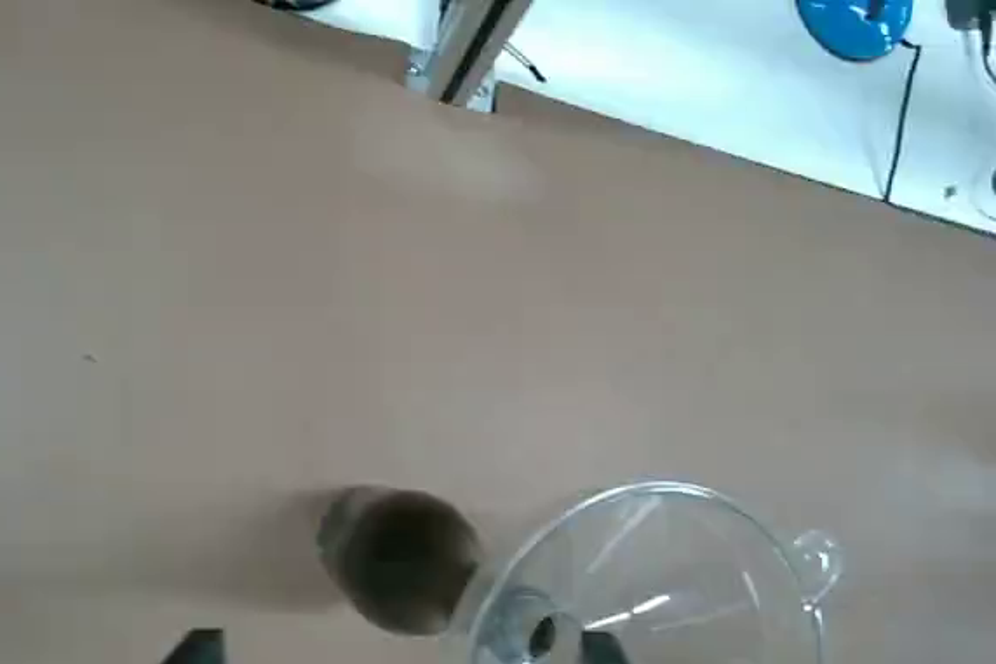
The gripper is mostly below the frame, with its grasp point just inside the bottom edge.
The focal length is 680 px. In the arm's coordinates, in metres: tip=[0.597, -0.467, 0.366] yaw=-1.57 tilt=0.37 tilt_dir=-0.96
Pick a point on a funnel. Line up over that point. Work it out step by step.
Funnel: pixel (648, 647)
Where the gripper would land: (289, 534)
Offset right in the picture: about 0.172 m
Offset up in the picture: about -0.049 m
Picture right, in the arm's axes = (cos(yaw), sin(yaw)) = (cos(-1.57), sin(-1.57)) = (0.001, -1.000)
Picture up, in the arm's axes = (-sin(yaw), cos(yaw)) = (1.000, 0.001)
Move = offset right * picture right + offset up * picture up = 0.172 * (0.001, -1.000) + (-0.049) * (1.000, 0.001) = (-0.049, -0.172) m
New position = tip + move = (0.597, -0.467) + (-0.049, -0.172) = (0.548, -0.639) m
Length of the move = sqrt((-0.049)^2 + (-0.172)^2) = 0.179 m
Lined up before the move (within 0.02 m)? 0.179 >= 0.02, so no
